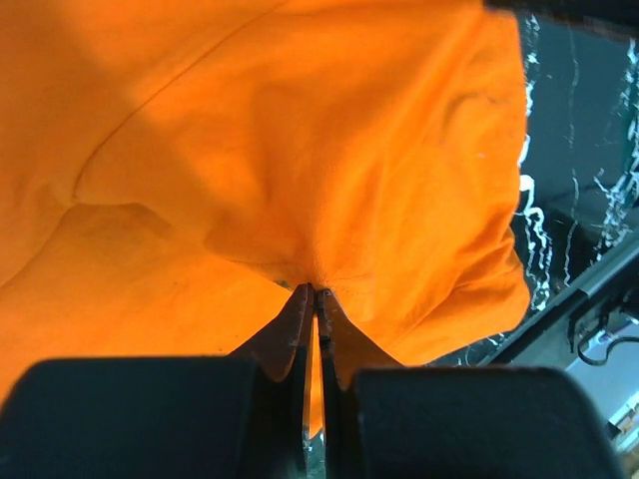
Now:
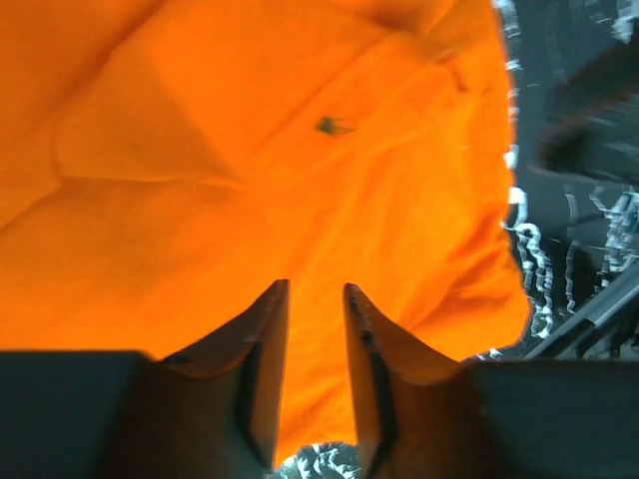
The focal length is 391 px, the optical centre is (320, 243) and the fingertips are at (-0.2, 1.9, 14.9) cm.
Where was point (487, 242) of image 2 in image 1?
[494, 240]
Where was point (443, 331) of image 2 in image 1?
[449, 321]
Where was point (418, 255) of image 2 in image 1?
[430, 254]
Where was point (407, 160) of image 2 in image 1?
[427, 168]
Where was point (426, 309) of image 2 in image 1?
[435, 301]
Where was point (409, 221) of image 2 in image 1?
[424, 224]
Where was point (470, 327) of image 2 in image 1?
[474, 317]
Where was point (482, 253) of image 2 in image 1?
[489, 250]
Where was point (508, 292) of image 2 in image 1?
[512, 285]
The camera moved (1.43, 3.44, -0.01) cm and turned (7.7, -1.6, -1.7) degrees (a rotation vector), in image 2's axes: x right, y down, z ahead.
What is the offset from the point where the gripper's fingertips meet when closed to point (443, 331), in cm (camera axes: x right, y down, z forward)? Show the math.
In image 1: (449, 321)
Lens distortion: small
Without the rotation = (449, 321) rotated by (-7.7, 1.6, 1.7) degrees = (463, 383)
Shift in y = 383 − 331 = 52 px
Pixels from centre = 383 − 243 = 140 px
Depth = (focal length × move down − pixels from centre × move ahead) / shift = (391 × 3.44 − 140 × (-0.01)) / 52 = (1345.04 − (-1.4)) / 52 = 1346.44 / 52 = 25.9 cm
Right of the camera = (x − centre x) × depth / focal length = (443 − 320) × 25.9 / 391 = 8.1 cm
Down from the camera = (y − centre y) × depth / focal length = (331 − 243) × 25.9 / 391 = 5.8 cm
Offset = (right, down, depth) − fingertips = (8.1, 5.8, 25.9) − (-0.2, 1.9, 14.9) = (8.3, 3.9, 11.0) cm
Between the fingers? no
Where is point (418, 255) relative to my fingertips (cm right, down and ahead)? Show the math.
In image 1: (430, 254)
Lens distortion: small
Without the rotation = (430, 254) rotated by (-7.7, 1.6, 1.7) degrees = (442, 311)
Shift in y = 311 − 255 = 56 px
Pixels from centre = 311 − 243 = 68 px
Depth = (focal length × move down − pixels from centre × move ahead) / shift = (391 × 3.44 − 68 × (-0.01)) / 56 = (1345.04 − (-0.68)) / 56 = 1345.72 / 56 = 24.0 cm
Right of the camera = (x − centre x) × depth / focal length = (418 − 320) × 24.0 / 391 = 6.0 cm
Down from the camera = (y − centre y) × depth / focal length = (255 − 243) × 24.0 / 391 = 0.7 cm
Offset = (right, down, depth) − fingertips = (6.0, 0.7, 24.0) − (-0.2, 1.9, 14.9) = (6.2, -1.2, 9.1) cm
Between the fingers? no
